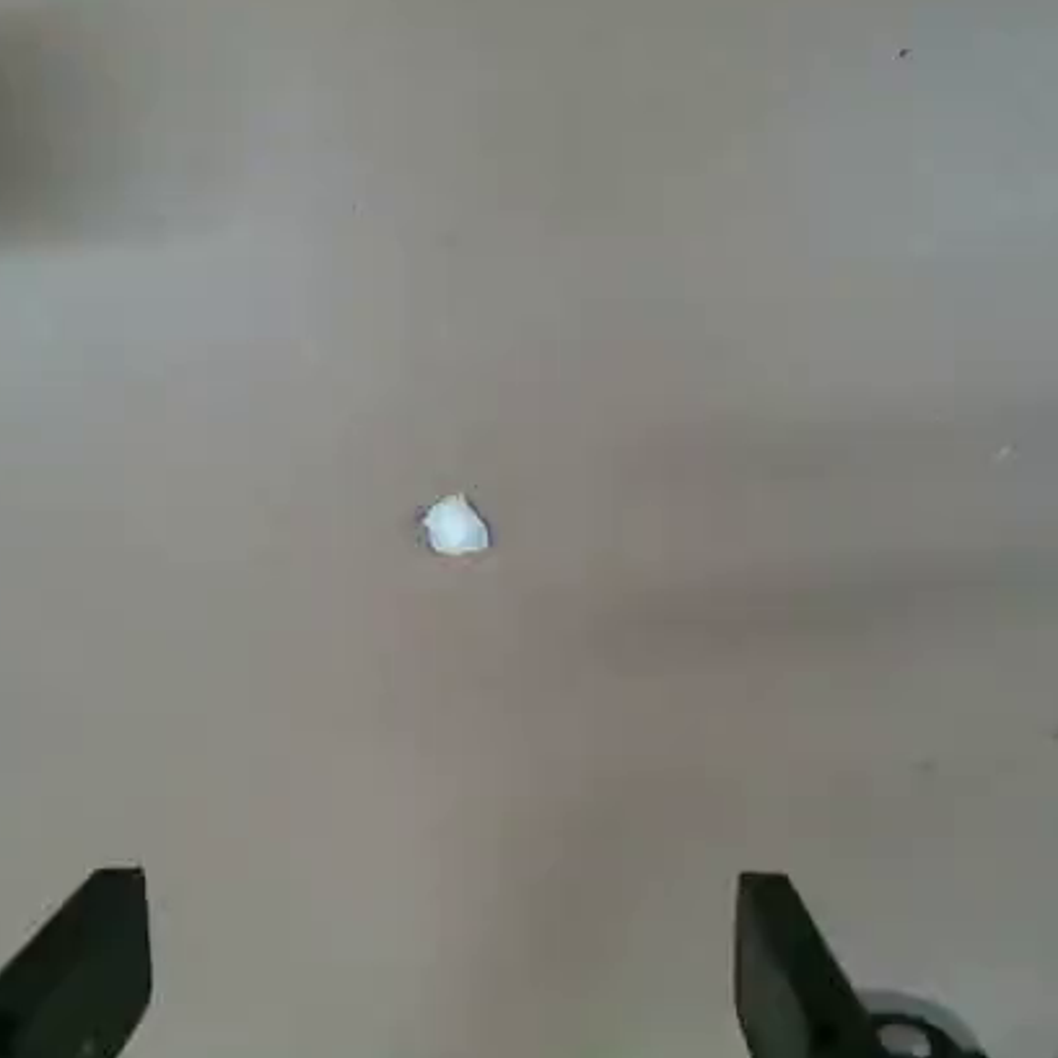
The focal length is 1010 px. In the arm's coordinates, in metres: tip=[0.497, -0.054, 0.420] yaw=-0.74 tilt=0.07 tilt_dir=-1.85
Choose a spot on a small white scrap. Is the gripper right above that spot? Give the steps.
Small white scrap: pixel (455, 532)
Spot straight below the gripper: (477, 511)
Offset right in the image: about -0.013 m
Offset up in the image: about -0.011 m
Image right, in the arm's axes = (cos(yaw), sin(yaw)) = (cos(-0.74), sin(-0.74)) = (0.738, -0.674)
Image up, in the arm's axes = (-sin(yaw), cos(yaw)) = (0.674, 0.738)
Move = offset right * image right + offset up * image up = -0.013 * (0.738, -0.674) + (-0.011) * (0.674, 0.738) = (-0.017, 0.001) m
Goal = tip + move = (0.497, -0.054) + (-0.017, 0.001) = (0.480, -0.053) m
Length of the move = sqrt((-0.017)^2 + 0.001^2) = 0.017 m
Lined up (within 0.02 m)? 0.017 < 0.02, so yes
